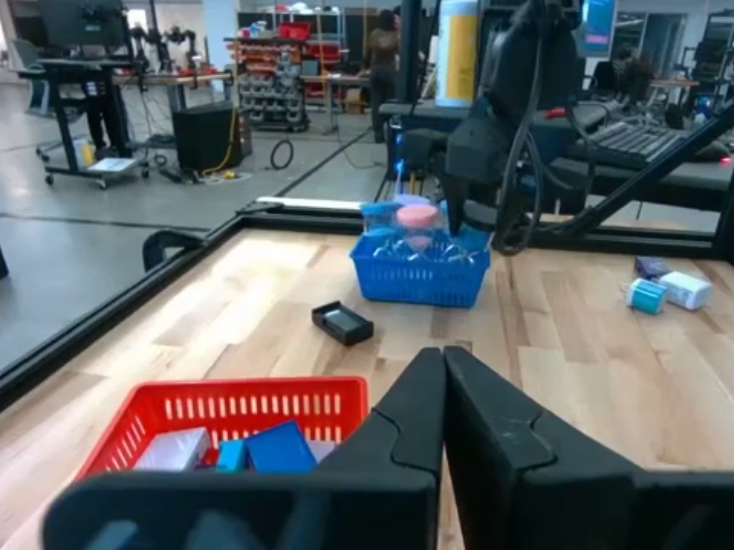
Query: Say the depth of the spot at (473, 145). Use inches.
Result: Its depth is about 16.4in.
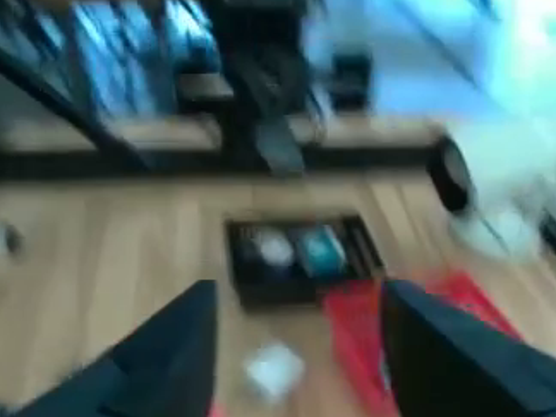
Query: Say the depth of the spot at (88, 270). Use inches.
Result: Its depth is about 24.1in.
